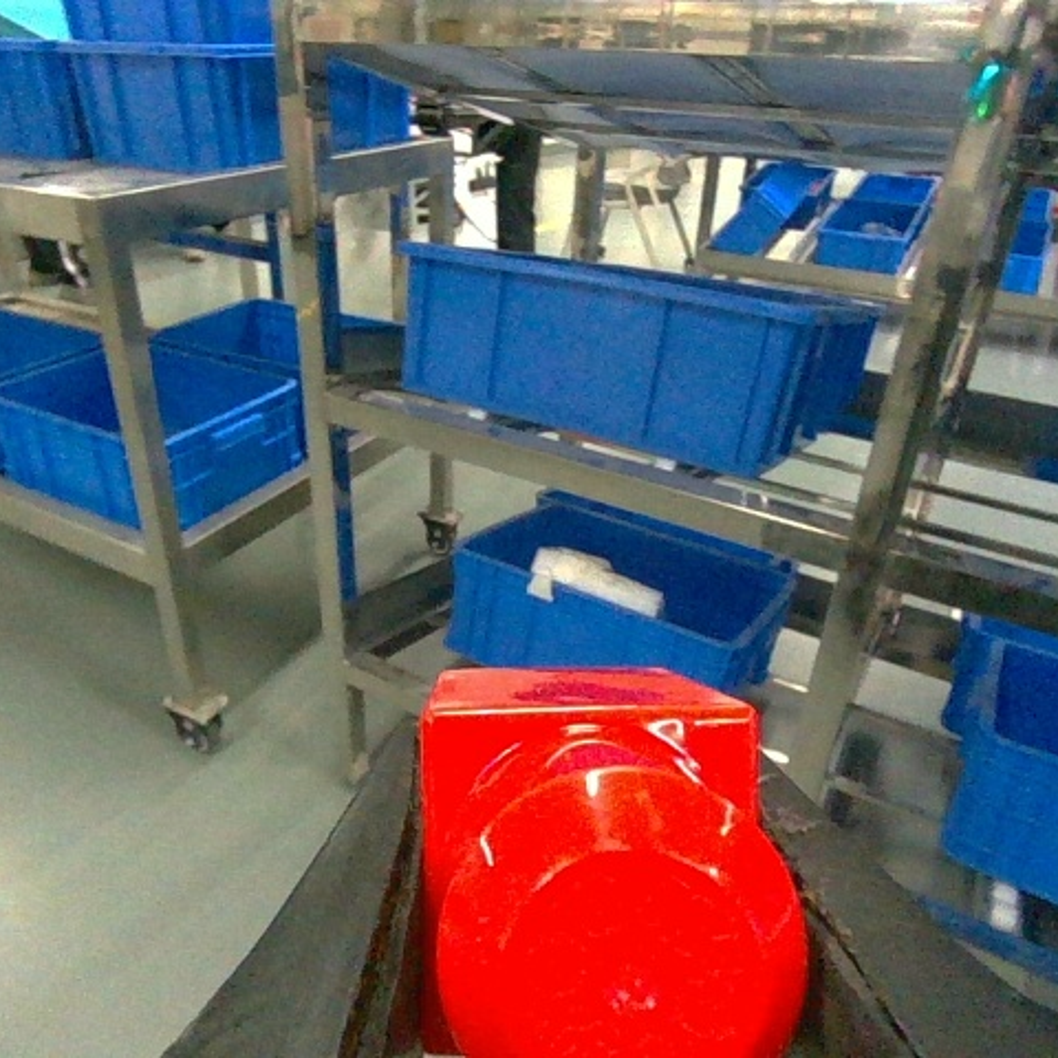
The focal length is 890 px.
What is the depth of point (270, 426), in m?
1.47
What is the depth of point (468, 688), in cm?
8.9
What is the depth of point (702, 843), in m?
0.07
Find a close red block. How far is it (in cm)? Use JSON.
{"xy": [605, 882], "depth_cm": 6.3}
